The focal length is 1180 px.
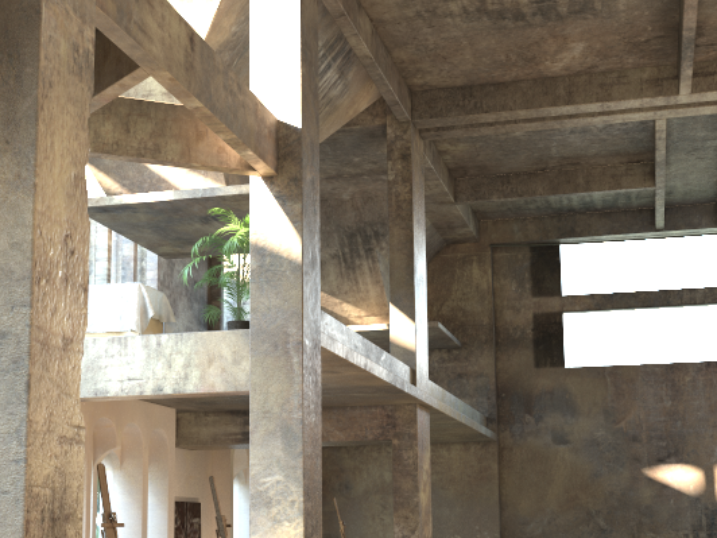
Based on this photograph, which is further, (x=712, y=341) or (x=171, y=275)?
(x=712, y=341)

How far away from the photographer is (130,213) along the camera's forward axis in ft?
54.5

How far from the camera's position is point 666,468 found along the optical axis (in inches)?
1092

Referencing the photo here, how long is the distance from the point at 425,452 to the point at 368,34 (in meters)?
7.12

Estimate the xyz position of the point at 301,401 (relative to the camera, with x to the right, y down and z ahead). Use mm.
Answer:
(-621, 1431, 12741)

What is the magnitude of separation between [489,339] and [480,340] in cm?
23

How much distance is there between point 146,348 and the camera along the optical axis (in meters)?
13.7

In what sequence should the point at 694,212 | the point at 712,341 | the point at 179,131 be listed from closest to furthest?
the point at 179,131
the point at 694,212
the point at 712,341

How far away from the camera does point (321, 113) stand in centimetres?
1952

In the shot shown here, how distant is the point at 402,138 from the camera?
20.9 meters

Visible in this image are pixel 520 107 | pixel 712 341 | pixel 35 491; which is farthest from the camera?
pixel 712 341

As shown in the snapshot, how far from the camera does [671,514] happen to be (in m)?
27.5

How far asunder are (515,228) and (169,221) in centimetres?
1408

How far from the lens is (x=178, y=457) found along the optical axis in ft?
69.4

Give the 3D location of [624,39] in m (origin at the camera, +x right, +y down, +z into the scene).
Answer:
(4.20, -3.61, 18.99)

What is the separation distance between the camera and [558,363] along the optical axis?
28.9 metres

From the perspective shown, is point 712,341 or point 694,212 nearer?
point 694,212

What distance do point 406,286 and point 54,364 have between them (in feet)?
46.9

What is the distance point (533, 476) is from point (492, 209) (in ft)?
21.4

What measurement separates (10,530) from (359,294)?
21.3m

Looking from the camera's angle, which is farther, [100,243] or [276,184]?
[100,243]

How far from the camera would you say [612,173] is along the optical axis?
25.4 metres

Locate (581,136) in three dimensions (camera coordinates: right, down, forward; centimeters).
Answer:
(439, -259, 2356)
